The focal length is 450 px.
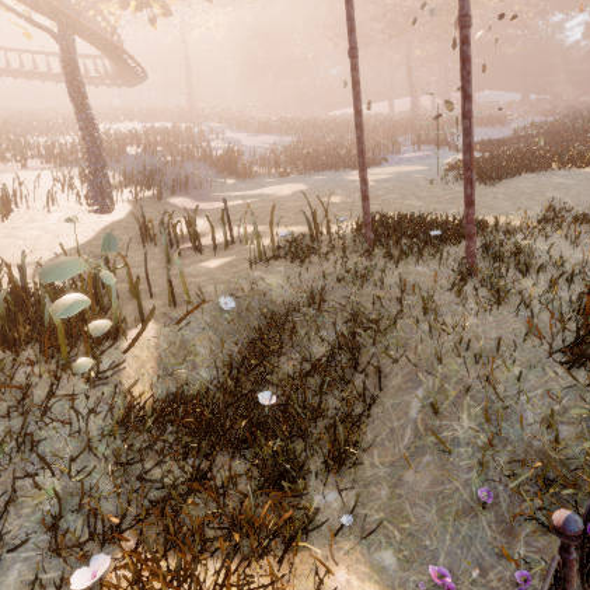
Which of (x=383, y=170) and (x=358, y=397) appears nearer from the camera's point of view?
(x=358, y=397)

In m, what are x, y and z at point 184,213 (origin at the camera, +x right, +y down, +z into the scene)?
(-3.96, -2.96, 15.57)

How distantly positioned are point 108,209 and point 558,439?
1480cm

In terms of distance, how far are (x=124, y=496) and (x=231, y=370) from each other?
252 cm

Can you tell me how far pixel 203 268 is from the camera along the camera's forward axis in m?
9.48

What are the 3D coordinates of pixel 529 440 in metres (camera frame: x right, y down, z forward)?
(2.27, 1.37, 4.69)

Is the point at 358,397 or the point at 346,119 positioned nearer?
the point at 358,397

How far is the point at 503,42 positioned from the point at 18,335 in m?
86.7

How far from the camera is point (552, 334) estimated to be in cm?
549

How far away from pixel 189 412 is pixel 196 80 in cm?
7272

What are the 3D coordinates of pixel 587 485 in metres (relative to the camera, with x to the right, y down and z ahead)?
(2.56, 1.62, 4.30)

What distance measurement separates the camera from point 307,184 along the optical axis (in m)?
19.4

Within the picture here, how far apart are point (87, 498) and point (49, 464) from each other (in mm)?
527

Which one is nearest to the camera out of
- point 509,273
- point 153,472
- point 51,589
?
point 51,589

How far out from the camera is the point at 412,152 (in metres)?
28.2

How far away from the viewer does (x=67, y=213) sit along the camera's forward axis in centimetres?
1523

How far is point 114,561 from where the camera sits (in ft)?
14.3

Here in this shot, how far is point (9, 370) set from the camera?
207 inches

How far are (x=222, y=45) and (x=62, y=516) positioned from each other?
78504 millimetres

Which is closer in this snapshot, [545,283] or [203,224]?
[545,283]

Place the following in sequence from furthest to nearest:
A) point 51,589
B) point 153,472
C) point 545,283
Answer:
point 545,283 > point 153,472 > point 51,589

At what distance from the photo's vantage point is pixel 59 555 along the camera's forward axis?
4.35 metres

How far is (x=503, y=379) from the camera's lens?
5.15m
